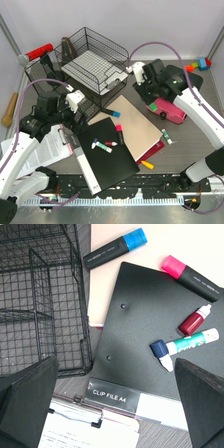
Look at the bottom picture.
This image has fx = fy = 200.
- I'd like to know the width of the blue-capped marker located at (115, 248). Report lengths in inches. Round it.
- 1 inch
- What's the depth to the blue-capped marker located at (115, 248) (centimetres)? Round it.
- 32 centimetres
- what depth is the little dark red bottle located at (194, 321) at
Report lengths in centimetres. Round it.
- 31 centimetres
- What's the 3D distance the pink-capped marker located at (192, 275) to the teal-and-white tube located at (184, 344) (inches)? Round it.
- 4 inches
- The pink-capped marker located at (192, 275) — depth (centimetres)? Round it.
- 32 centimetres
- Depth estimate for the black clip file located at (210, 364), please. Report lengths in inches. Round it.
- 13 inches
